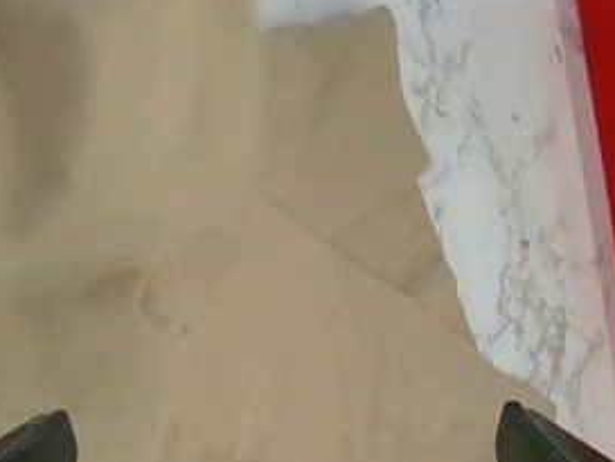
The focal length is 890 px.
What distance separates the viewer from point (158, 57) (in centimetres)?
27.0

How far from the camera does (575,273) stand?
0.588 metres

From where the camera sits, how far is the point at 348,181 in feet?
1.509

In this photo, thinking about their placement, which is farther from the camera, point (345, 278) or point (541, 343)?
point (541, 343)

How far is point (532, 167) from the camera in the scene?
576mm

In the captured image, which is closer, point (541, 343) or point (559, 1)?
point (541, 343)

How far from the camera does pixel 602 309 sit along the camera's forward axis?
1.983 ft

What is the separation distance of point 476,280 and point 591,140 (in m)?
0.177

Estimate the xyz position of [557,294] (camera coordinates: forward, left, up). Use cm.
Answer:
(57.2, -16.1, -4.1)

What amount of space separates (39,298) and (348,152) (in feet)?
0.715

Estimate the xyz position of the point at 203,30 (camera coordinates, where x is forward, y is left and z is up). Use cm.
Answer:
(28.7, 3.3, 6.3)

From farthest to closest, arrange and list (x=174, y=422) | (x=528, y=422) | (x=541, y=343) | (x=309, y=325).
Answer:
(x=541, y=343) → (x=309, y=325) → (x=174, y=422) → (x=528, y=422)

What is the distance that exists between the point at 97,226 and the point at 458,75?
327 millimetres

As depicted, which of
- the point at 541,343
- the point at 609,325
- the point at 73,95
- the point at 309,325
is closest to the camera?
the point at 73,95

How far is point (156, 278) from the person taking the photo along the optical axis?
1.208 ft

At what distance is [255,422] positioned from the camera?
0.392m

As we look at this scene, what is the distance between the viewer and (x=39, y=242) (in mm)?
257

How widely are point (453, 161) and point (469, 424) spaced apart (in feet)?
0.500

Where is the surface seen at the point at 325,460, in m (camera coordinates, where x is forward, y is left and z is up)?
(0.416, -0.009, -0.110)

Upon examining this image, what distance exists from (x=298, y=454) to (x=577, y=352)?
24.9 centimetres

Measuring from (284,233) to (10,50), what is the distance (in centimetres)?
19.6

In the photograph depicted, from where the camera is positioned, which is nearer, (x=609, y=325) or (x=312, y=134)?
(x=312, y=134)

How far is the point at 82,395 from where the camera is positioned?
0.301 m
